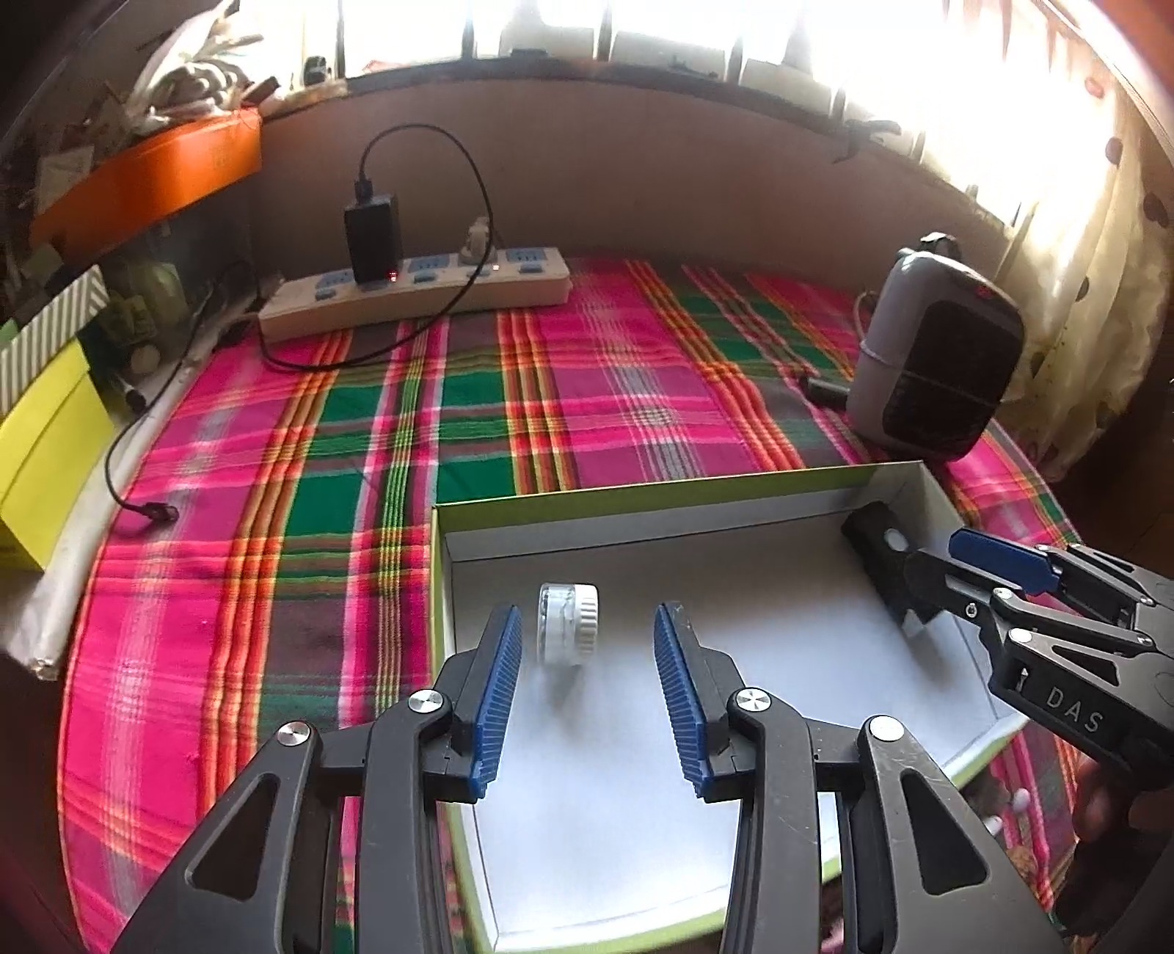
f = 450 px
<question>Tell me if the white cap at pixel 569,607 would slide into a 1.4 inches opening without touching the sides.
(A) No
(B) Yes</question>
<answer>B</answer>
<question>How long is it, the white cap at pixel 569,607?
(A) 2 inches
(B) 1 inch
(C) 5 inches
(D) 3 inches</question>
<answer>B</answer>
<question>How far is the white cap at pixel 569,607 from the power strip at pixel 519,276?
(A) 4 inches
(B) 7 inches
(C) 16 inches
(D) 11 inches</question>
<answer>D</answer>
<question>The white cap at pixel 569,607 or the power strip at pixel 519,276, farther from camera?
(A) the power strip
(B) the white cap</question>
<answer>A</answer>
